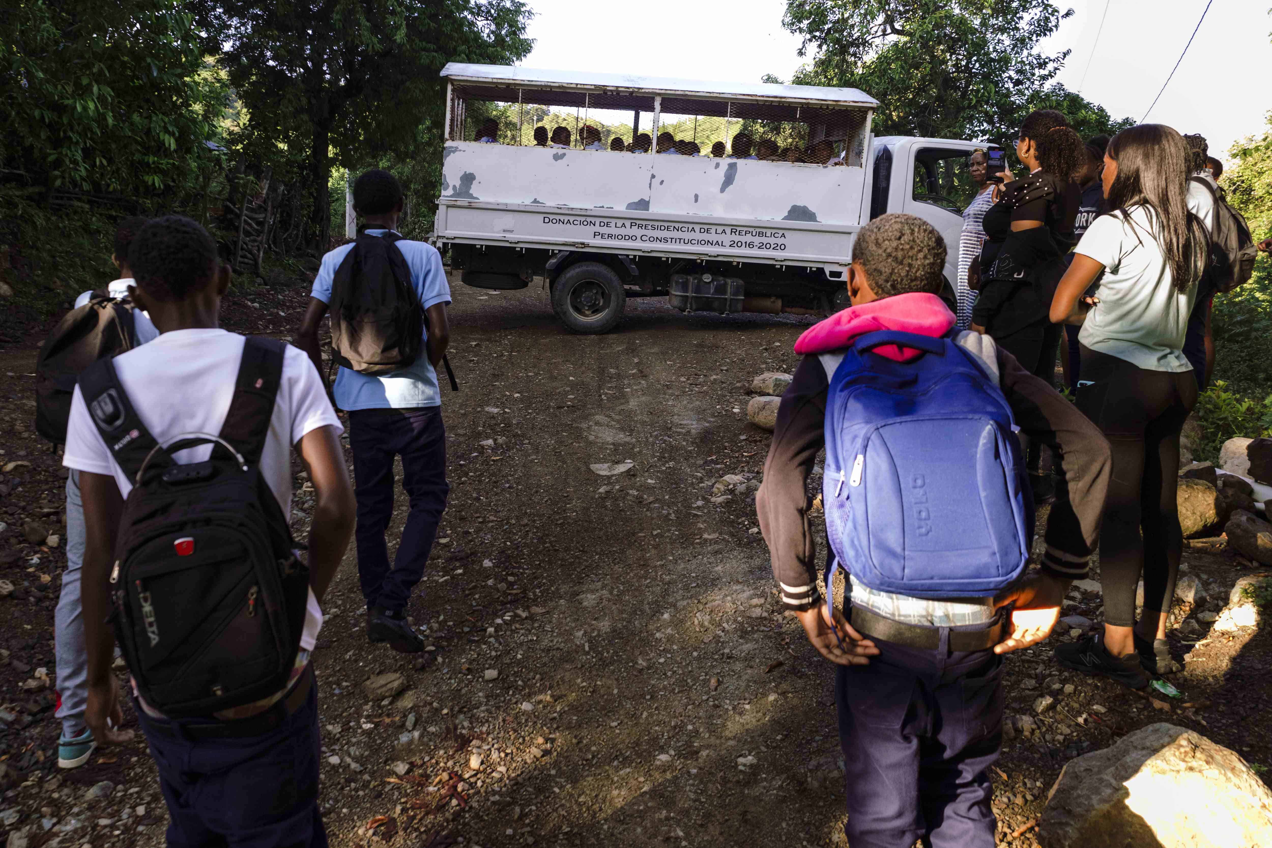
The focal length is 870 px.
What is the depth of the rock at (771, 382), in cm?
689.5
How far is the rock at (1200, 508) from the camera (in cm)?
414.8
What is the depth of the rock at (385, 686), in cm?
321.7
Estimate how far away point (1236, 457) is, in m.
5.402
